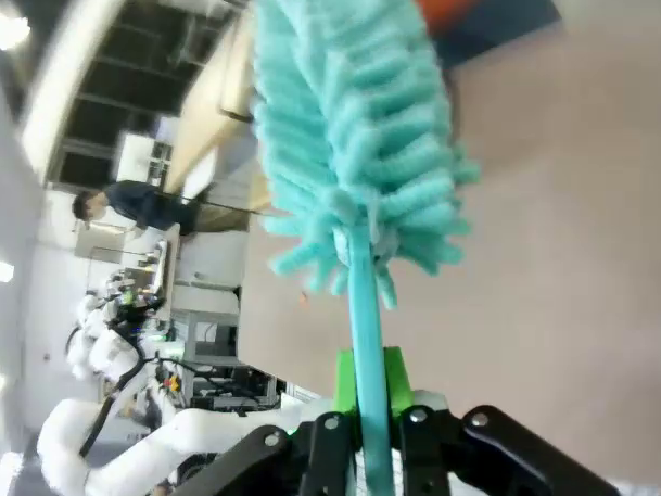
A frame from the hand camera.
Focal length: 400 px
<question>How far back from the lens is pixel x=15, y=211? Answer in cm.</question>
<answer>340.5</answer>
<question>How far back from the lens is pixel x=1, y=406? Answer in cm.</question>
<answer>300.6</answer>
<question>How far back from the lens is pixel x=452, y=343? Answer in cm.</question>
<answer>52.1</answer>
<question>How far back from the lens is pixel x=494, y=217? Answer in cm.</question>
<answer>49.7</answer>
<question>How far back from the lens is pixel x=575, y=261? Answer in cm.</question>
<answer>39.2</answer>
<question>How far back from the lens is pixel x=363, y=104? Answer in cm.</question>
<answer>13.9</answer>
